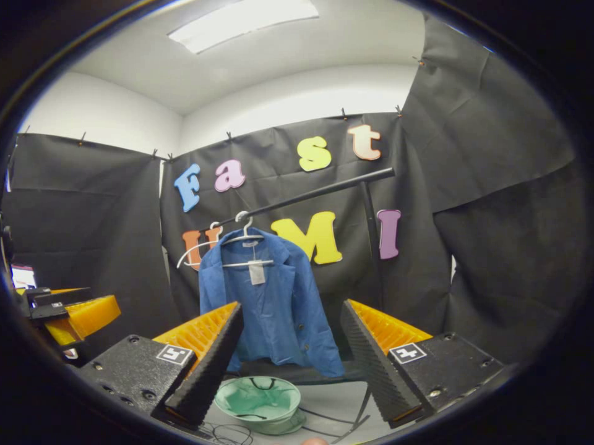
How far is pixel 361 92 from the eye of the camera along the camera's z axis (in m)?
1.59

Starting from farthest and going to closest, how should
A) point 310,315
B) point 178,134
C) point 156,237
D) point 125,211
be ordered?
point 178,134 → point 156,237 → point 125,211 → point 310,315

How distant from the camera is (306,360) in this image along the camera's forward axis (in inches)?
21.93

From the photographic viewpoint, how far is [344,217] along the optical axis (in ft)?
3.64

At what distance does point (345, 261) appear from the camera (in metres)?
1.07

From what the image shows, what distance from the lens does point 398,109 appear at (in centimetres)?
113.9

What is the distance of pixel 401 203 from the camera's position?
1.08m

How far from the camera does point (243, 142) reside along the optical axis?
1.25 metres

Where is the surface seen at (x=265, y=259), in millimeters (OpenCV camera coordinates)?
(-110, 144, 663)

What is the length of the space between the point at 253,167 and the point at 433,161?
112.3 cm

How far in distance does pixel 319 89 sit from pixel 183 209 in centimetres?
191.1

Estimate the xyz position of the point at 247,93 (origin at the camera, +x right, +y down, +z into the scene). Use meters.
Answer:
(-0.582, -1.785, 1.835)

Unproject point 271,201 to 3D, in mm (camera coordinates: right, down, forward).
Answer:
(-154, -146, 1171)

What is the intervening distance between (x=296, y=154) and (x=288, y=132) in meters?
0.22

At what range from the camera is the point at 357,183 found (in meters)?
0.40

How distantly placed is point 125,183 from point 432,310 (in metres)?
2.16

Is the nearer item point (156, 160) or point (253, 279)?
point (253, 279)

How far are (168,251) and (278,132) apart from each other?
48.11 inches

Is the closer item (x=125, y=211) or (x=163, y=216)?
(x=125, y=211)

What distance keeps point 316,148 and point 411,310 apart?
1351 mm

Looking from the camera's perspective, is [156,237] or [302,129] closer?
[156,237]

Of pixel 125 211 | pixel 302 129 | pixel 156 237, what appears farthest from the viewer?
pixel 302 129

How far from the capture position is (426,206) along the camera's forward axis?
1.04 meters
